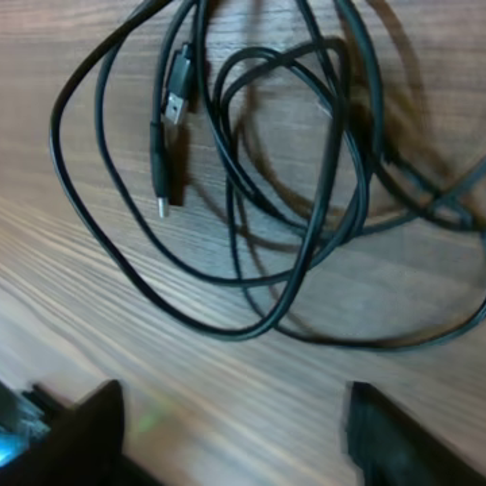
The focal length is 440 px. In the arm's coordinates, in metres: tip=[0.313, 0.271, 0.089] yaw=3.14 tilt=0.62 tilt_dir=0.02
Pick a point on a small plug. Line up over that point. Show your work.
Small plug: at (182, 68)
Where the gripper would land: (394, 245)
Offset right in the image ≈ -0.102 m
Offset up in the image ≈ 0.059 m
Image right, in the arm's axes = (cos(yaw), sin(yaw)) = (cos(3.14), sin(3.14)) = (-1.000, 0.002)
Image up, in the arm's axes = (-sin(yaw), cos(yaw)) = (-0.002, -1.000)
Move = offset right · image right + offset up · image up = -0.102 · (-1.000, 0.002) + 0.059 · (-0.002, -1.000) = (0.102, -0.059) m
New position = tip + move = (0.313, 0.271) + (0.102, -0.059) = (0.415, 0.212) m
Distance to move = √(0.102² + (-0.059)²) = 0.118 m
Lined up already (within 0.02 m)? 0.118 ≥ 0.02, so no
